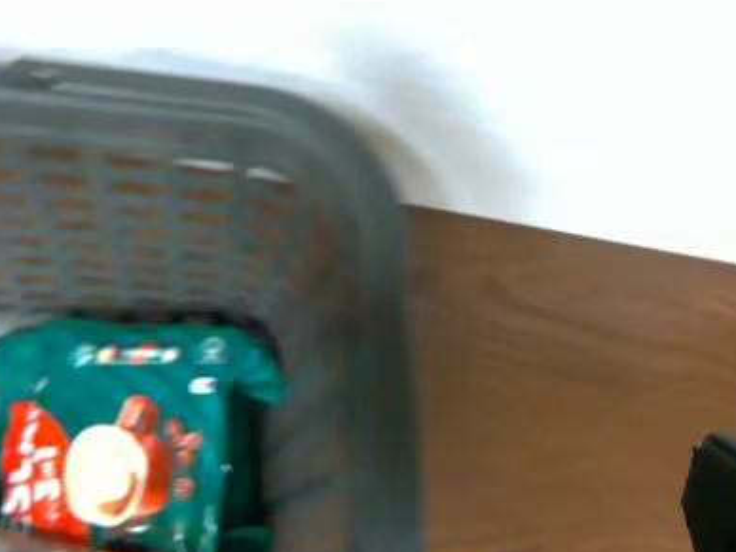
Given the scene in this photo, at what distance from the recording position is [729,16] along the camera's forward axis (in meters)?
0.393

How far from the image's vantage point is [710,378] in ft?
2.013

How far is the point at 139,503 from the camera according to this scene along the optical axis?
1.117 feet

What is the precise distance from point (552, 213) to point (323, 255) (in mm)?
374

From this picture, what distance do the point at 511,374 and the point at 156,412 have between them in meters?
0.330

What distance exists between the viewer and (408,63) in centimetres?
45.0

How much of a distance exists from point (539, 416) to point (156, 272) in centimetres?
35.5

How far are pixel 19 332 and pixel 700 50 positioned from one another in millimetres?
512

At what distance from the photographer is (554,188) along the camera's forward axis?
0.581m

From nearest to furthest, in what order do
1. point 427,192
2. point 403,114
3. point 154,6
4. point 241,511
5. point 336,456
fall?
point 336,456 < point 241,511 < point 154,6 < point 403,114 < point 427,192

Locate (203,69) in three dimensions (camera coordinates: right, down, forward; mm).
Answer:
(-127, -160, 468)

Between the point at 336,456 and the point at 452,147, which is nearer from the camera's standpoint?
the point at 336,456

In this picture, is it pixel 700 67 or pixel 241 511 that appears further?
pixel 700 67

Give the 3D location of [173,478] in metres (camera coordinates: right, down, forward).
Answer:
(-0.108, 0.113, 0.341)

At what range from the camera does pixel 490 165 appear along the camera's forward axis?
1.827ft

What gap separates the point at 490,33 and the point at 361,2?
91mm

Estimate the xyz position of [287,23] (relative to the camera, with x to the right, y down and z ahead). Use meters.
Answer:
(-0.056, -0.176, 0.424)

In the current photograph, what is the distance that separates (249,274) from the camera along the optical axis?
0.393 m

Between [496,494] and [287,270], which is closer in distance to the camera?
[287,270]

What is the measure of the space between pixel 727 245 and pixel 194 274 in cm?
55.2

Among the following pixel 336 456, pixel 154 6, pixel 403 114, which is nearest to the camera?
pixel 336 456

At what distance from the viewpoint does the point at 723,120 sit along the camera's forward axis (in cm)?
48.1

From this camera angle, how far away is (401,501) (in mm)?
223
